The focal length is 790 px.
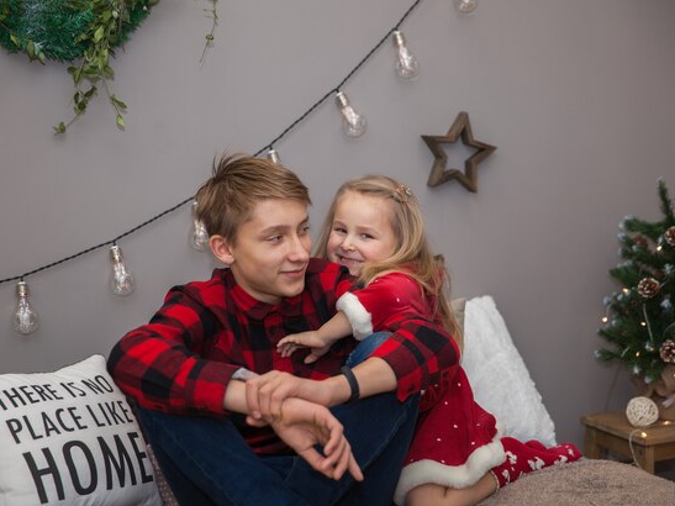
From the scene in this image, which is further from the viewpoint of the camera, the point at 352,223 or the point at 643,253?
the point at 643,253

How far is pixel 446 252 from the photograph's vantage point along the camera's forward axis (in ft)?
8.84

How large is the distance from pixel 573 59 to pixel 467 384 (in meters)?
1.61

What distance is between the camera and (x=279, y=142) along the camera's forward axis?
2433 mm

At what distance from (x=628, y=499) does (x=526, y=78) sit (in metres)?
1.69

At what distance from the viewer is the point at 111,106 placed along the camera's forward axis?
2.22 m

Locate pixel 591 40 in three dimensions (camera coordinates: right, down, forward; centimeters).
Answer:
(95, -80, 295)

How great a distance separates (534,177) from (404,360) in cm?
161

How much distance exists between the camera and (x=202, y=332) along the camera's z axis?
1632 mm

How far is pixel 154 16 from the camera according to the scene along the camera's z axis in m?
2.26

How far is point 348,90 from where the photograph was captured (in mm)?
2526

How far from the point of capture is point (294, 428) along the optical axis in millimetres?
1348

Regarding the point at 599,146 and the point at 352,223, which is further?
the point at 599,146

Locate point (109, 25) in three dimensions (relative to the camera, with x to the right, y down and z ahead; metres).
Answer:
(-0.61, -0.61, 2.13)

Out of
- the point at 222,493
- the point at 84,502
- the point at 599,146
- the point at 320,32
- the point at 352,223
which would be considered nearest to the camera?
the point at 222,493

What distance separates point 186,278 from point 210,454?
107 cm

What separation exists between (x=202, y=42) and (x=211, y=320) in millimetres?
1023

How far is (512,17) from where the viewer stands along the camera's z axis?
2.80m

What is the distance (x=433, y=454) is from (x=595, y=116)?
1.78 metres

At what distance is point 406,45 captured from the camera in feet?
8.57

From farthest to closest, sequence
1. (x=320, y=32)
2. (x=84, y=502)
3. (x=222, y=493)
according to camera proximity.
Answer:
1. (x=320, y=32)
2. (x=84, y=502)
3. (x=222, y=493)

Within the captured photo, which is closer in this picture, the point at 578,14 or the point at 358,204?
the point at 358,204

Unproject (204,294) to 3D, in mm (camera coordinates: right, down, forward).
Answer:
(-284, 88, 1682)
